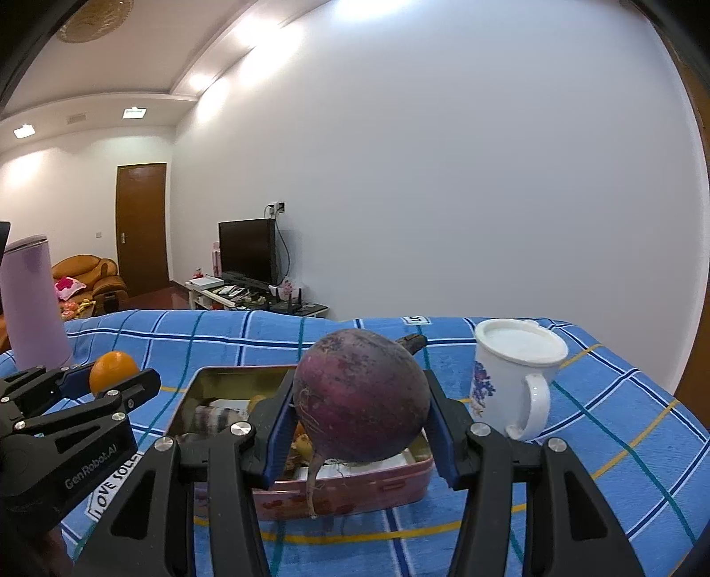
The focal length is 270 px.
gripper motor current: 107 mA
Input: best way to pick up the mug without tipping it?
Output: Grip the handle or body, keep it upright
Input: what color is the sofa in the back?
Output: Brown
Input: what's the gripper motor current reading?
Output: 107 mA
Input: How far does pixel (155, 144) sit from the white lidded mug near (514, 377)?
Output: 506.7 cm
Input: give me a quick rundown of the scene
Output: A gripper is holding a round purple root vegetable above an open tin on a table with a blue plaid cloth. A white lidded mug is to the right, and an orange fruit and a pale purple cylinder are to the left. Behind the table there's a TV on a low stand, a brown leather sofa and a closed wooden door.
